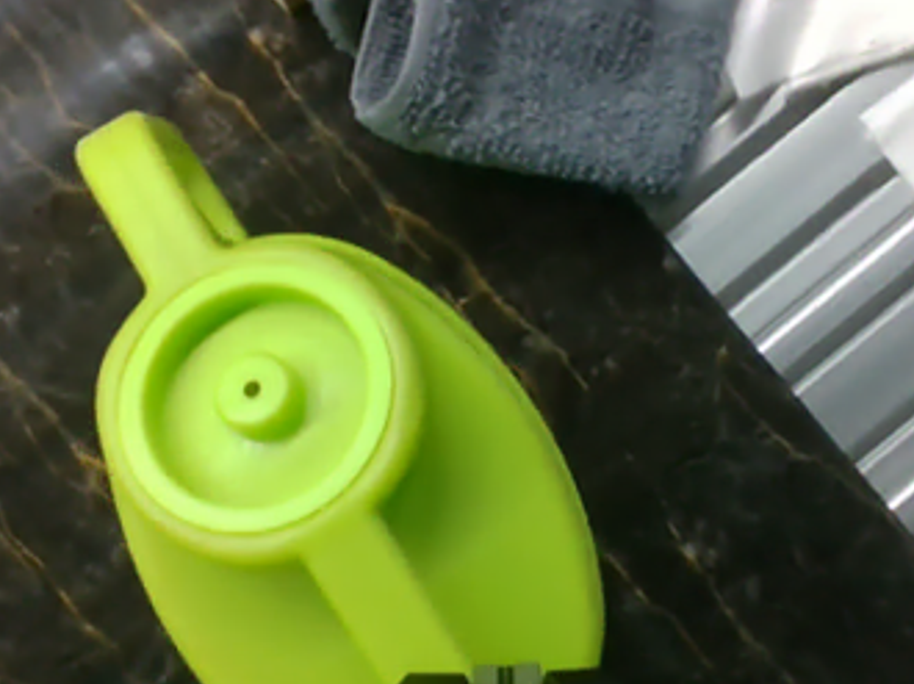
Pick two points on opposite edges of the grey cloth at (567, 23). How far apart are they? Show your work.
True span: about 14.8 cm
Endpoints: (325, 23), (727, 23)
Apparent span = 727 - 325 = 402 px
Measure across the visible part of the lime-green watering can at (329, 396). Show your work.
True span: about 10.4 cm
Endpoints: (102, 448), (497, 359)
Apparent span = sqrt((497 - 102)^2 + (448 - 359)^2) = 405 px
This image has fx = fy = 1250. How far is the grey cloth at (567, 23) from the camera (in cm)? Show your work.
Depth = focal length * true span / apparent span = 1250 * 14.8 / 402 = 46.0 cm
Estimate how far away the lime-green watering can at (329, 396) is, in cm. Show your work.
Depth = focal length * true span / apparent span = 1250 * 10.4 / 405 = 32.1 cm
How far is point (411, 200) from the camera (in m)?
0.474
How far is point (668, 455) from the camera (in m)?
0.481
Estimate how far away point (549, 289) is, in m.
0.478
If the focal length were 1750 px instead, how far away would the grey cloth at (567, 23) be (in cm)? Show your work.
Depth = focal length * true span / apparent span = 1750 * 14.8 / 402 = 64.4 cm
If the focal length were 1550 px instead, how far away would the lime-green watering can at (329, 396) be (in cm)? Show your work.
Depth = focal length * true span / apparent span = 1550 * 10.4 / 405 = 39.8 cm
